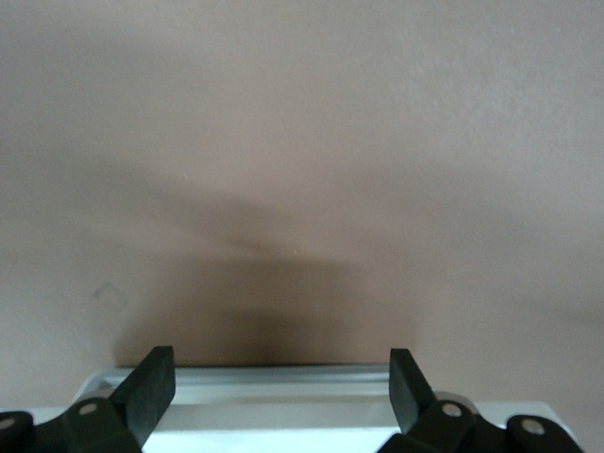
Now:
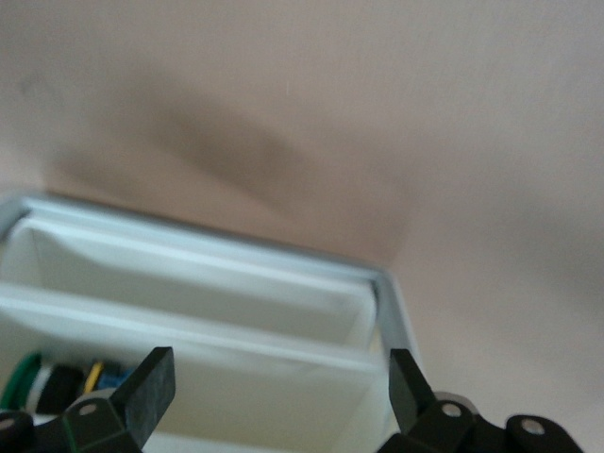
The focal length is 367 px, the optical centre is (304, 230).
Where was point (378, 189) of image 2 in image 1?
[382, 305]
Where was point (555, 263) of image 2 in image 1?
[550, 328]
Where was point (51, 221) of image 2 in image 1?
hidden
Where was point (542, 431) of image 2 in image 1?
on the gripper
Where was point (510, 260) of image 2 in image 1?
[510, 334]
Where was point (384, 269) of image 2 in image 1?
hidden
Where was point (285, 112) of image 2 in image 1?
[295, 268]
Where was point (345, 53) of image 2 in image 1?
[331, 220]
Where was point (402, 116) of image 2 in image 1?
[385, 251]
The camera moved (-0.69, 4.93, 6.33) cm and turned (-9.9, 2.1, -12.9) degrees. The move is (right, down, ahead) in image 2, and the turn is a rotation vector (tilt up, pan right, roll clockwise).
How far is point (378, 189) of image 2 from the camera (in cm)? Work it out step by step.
Match in image 1: (382, 305)
Lens distortion: small
Corrected for the turn = (382, 305) rotated by (9.9, -2.1, 12.9) degrees = (355, 254)
Shift in y = 254 - 189 = 65 px
Pixels from centre = 254 - 230 = 24 px
Depth = (focal length * move down - pixels from centre * move ahead) / shift = (367 * 4.93 - 24 * 6.33) / 65 = (1809.31 - 151.92) / 65 = 1657.39 / 65 = 25.5 cm
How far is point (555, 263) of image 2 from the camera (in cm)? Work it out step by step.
Match in image 1: (550, 328)
Lens distortion: small
Corrected for the turn = (550, 328) rotated by (9.9, -2.1, 12.9) degrees = (502, 309)
Shift in x = 502 - 555 = -53 px
Pixels from centre = 502 - 304 = 198 px
Depth = (focal length * move right - pixels from centre * move ahead) / shift = (367 * (-0.69) - 198 * 6.33) / (-53) = (-253.23 - 1253.34) / (-53) = -1506.57 / (-53) = 28.4 cm
